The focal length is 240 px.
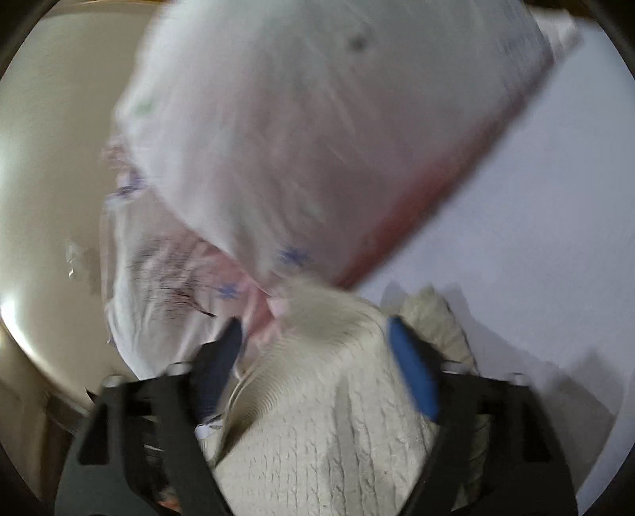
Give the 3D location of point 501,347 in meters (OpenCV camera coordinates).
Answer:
(0.096, 0.045, 0.094)

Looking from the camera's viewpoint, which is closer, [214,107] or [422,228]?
[214,107]

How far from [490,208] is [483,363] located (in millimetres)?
101

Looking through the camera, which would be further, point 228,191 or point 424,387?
point 228,191

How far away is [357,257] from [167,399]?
0.20 m

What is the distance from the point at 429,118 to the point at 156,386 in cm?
21.4

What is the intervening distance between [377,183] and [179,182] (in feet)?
0.58

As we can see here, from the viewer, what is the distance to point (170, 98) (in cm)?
14.2

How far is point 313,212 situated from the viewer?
0.19 metres

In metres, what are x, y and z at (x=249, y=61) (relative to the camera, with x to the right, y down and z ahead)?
(-0.043, -0.132, 0.115)

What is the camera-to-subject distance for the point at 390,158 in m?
0.16

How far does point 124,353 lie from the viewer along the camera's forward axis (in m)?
0.37

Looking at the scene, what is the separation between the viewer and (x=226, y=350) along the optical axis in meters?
0.09

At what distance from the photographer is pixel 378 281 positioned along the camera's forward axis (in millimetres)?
211

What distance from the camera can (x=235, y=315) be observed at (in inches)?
11.34

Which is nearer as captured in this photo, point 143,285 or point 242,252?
point 242,252

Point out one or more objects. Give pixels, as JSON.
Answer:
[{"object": "cream knit", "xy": [330, 417]}]

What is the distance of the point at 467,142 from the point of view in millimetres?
156
